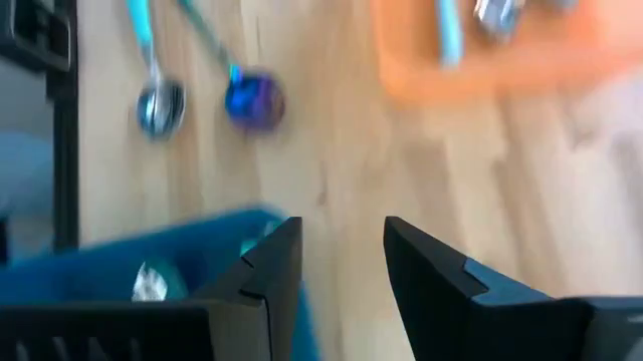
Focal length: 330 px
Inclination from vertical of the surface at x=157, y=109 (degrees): 84
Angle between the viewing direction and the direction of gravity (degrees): 10
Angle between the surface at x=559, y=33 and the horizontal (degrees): 0
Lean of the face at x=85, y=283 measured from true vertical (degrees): 86
